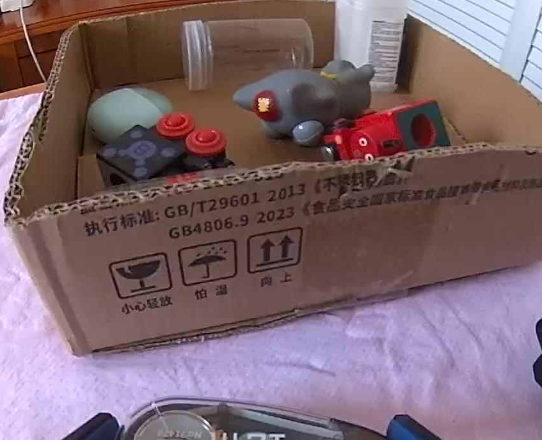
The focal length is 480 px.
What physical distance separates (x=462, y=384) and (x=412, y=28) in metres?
0.269

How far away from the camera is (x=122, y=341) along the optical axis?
0.180 metres

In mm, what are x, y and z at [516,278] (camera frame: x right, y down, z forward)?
(133, 27, 233)

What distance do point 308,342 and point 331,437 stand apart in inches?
2.59

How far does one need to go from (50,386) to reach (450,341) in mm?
175

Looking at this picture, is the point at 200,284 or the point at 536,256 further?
the point at 536,256

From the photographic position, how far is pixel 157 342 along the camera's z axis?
18.7 cm

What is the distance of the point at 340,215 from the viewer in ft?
0.556

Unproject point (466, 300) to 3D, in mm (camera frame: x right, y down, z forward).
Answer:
(97, 37, 219)

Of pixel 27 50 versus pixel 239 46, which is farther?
pixel 27 50

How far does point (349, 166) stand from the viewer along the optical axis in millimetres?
159

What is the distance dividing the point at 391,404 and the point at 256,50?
0.261 metres

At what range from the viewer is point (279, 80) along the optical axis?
249mm

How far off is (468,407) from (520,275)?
9.4 cm

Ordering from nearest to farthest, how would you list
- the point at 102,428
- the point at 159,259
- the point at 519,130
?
the point at 102,428
the point at 159,259
the point at 519,130

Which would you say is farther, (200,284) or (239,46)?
(239,46)

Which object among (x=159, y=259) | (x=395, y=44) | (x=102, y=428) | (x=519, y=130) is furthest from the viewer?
(x=395, y=44)

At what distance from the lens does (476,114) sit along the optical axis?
0.930 feet

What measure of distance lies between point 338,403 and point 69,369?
0.367 feet

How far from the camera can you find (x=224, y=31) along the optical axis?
324 mm

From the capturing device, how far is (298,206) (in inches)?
6.35

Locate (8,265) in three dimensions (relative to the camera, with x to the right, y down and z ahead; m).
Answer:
(-0.137, 0.019, 0.223)

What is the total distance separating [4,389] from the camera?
0.168 m
